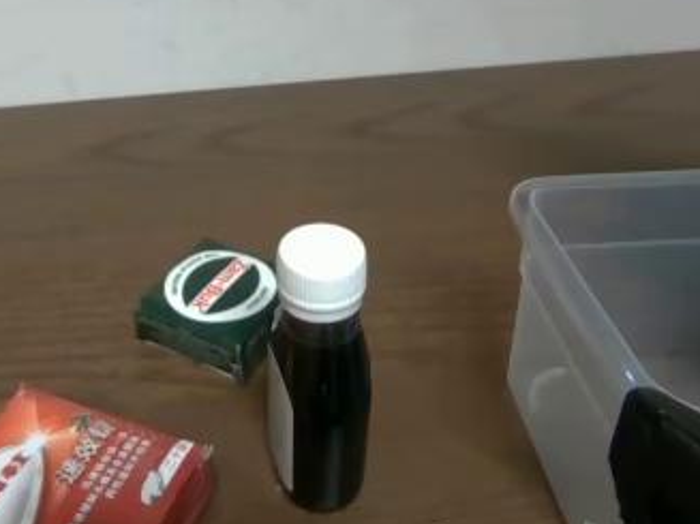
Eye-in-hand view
Q: What's the grasp width for the bottle at pixel (320, 360)? Tell me briefly.
A: 36 mm wide.
Q: dist the white cap at pixel (320, 259) to the bottle at pixel (320, 360)? Tell me briefly.
A: It's about 36 mm.
Q: Would the white cap at pixel (320, 259) make it through a 52 mm-wide passage?
A: yep
Q: Report the depth value at the small green box at pixel (206, 311). Tell me briefly.
A: Maybe 334 mm.
